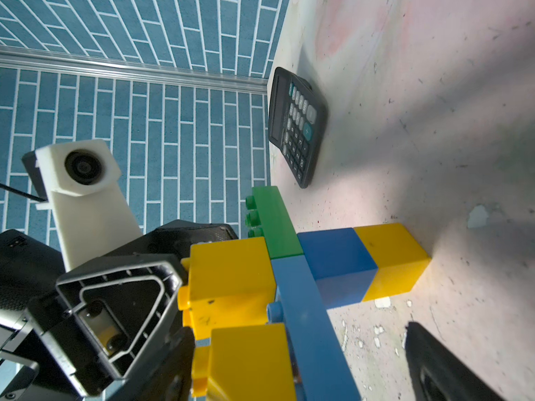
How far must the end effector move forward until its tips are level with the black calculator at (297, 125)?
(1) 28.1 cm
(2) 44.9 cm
1
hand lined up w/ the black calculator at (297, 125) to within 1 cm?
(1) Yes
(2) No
2
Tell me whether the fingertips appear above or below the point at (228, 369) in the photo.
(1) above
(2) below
1
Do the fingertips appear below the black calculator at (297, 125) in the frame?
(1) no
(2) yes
2
